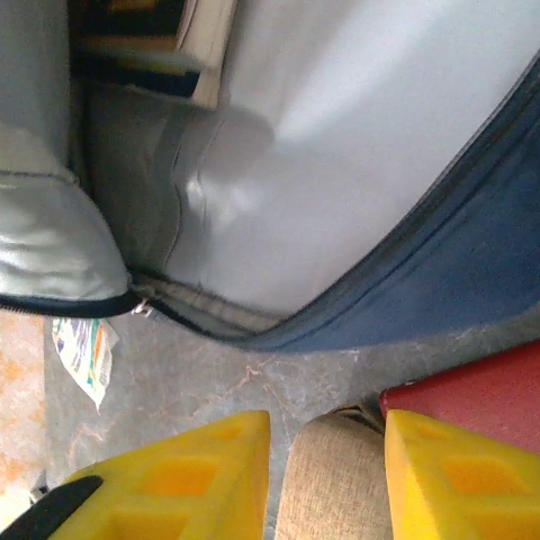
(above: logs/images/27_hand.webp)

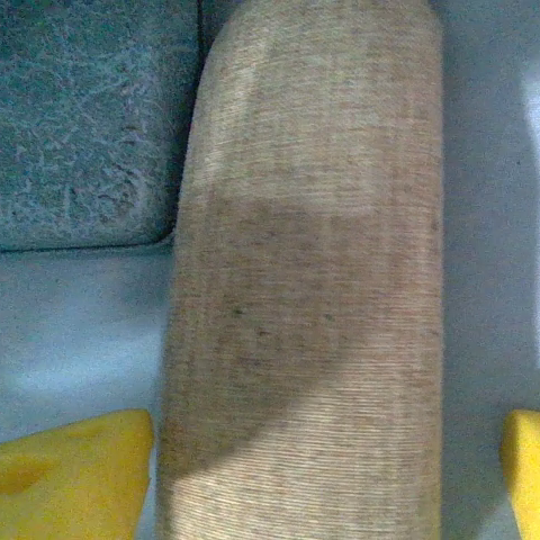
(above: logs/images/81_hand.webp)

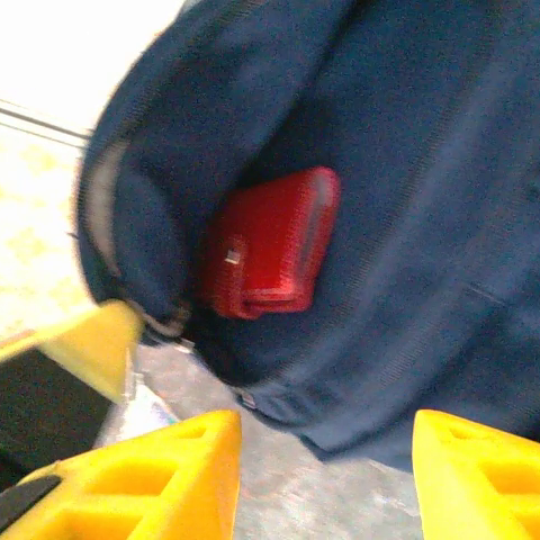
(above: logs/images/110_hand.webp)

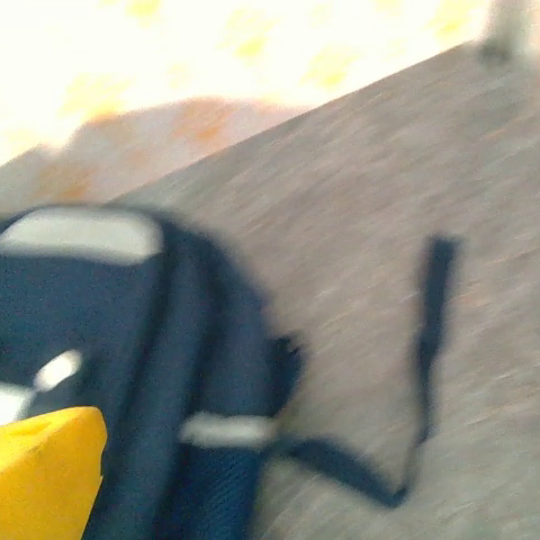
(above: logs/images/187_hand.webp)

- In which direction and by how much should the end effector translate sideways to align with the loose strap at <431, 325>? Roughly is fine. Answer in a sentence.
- The lateral move that lines the hand up with the loose strap at <431, 325> is 7 centimetres to the right.
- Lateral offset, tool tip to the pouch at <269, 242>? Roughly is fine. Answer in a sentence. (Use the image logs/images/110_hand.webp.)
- For the fingers to line up with the pouch at <269, 242>, the hand should shift 3 centimetres to the left.
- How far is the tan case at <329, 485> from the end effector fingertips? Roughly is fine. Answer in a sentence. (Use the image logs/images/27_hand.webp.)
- The distance from the fingertips to the tan case at <329, 485> is 11 centimetres.
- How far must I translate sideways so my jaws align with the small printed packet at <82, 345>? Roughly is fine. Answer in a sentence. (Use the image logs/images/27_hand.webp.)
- Centering the tool tip on the small printed packet at <82, 345> calls for a sideways translation of 25 centimetres to the left.
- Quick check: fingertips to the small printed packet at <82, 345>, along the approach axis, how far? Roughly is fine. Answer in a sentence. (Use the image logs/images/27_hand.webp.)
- The approach-axis offset between the TCP and the small printed packet at <82, 345> is 30 centimetres.
